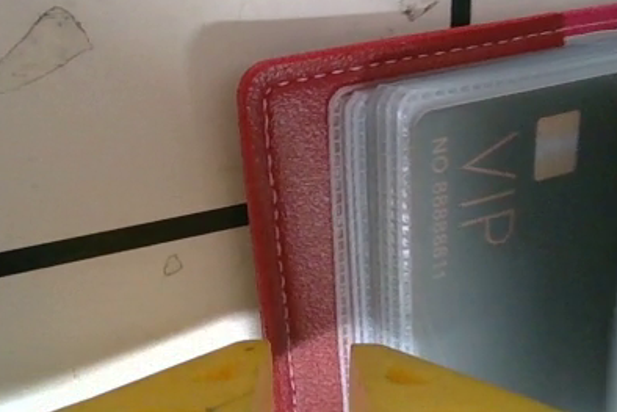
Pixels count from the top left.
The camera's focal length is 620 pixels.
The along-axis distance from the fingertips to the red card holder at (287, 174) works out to 14 mm.
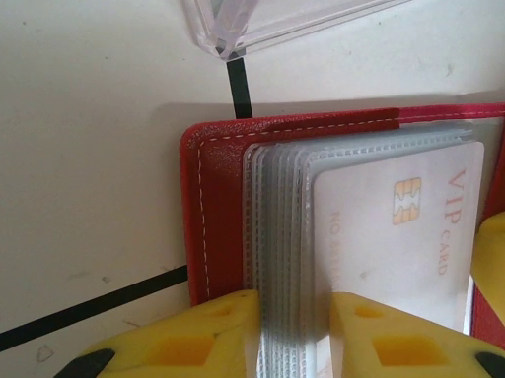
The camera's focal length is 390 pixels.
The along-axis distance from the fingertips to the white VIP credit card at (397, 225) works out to 10 mm.
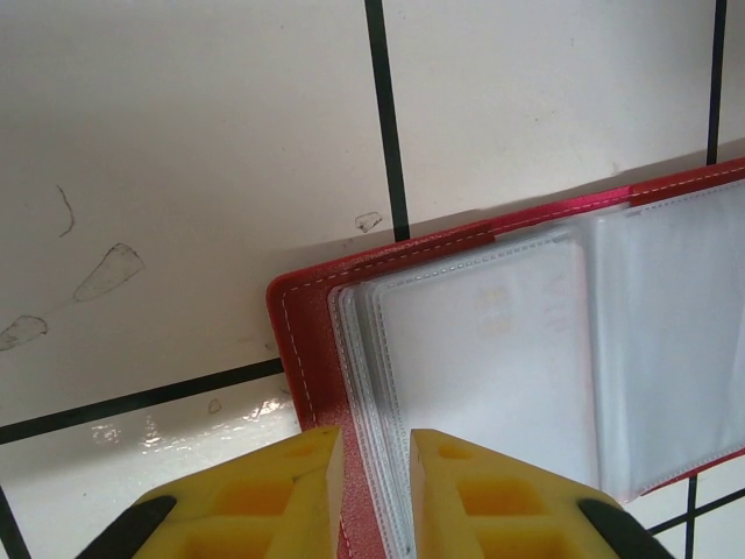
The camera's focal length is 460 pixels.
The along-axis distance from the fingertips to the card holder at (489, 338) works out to 24 mm.
